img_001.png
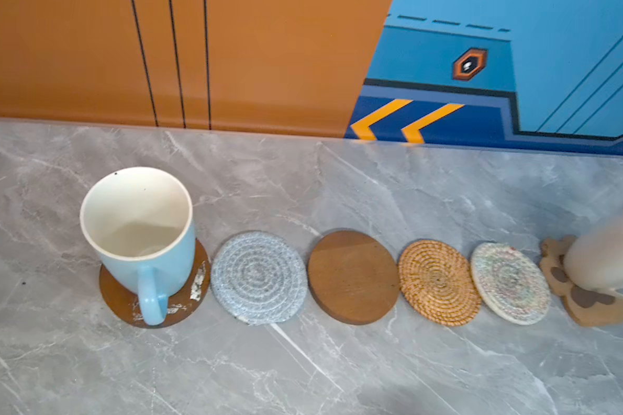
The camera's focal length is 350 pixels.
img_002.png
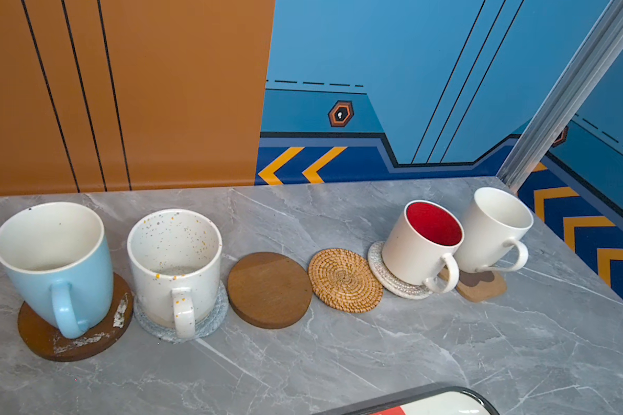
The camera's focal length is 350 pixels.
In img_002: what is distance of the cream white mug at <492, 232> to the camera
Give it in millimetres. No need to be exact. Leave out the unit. 469
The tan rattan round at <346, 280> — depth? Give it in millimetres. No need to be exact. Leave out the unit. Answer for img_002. 489
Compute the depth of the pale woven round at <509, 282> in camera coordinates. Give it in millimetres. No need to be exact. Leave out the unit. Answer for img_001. 442
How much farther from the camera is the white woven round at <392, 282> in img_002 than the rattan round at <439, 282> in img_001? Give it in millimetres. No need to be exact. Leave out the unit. 66
